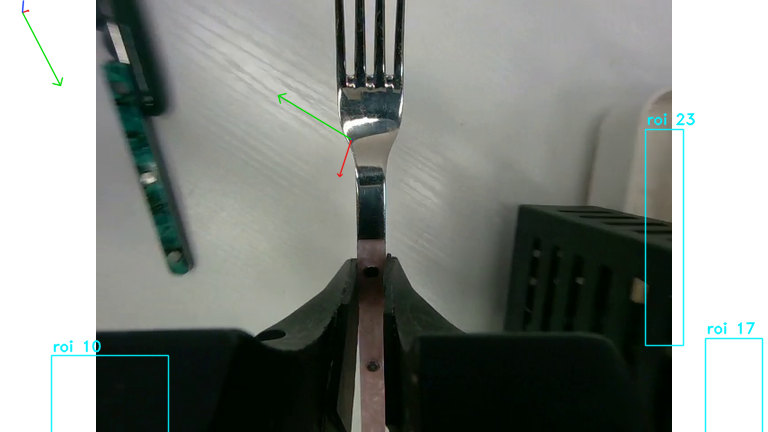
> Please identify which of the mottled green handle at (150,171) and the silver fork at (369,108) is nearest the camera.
silver fork
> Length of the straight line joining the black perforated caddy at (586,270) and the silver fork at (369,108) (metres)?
0.101
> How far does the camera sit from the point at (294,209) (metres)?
0.203
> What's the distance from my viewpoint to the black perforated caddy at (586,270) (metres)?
0.132
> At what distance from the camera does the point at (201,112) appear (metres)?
0.187
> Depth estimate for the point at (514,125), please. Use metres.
0.203
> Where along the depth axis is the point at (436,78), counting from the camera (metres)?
0.194
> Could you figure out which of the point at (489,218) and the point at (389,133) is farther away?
point at (489,218)
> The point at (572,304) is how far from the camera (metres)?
0.141
